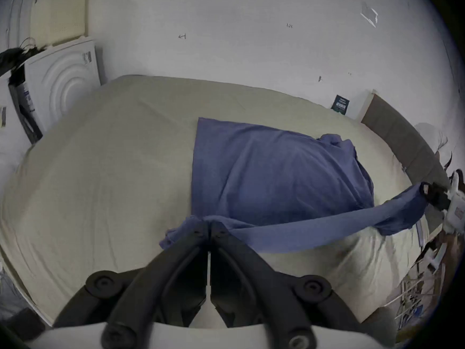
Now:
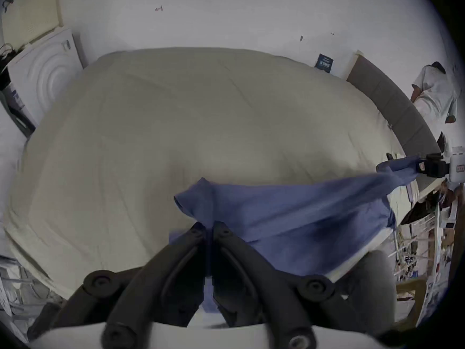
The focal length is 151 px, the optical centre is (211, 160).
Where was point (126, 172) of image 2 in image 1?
[120, 222]
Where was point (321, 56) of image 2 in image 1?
[337, 97]
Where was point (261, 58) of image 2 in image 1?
[279, 99]
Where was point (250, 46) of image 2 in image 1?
[269, 85]
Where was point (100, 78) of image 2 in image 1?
[113, 101]
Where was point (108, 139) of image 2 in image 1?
[106, 177]
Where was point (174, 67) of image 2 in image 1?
[189, 102]
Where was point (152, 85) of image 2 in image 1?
[163, 120]
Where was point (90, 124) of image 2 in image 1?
[91, 152]
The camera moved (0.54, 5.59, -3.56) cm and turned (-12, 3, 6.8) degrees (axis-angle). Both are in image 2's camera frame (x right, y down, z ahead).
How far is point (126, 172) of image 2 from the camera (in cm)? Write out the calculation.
Match in image 1: (120, 222)
Lens distortion: too large to triangulate
Depth ≈ 26.6 cm
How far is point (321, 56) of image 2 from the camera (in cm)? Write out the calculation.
Match in image 1: (337, 97)
Lens distortion: too large to triangulate
Depth ≈ 81.8 cm
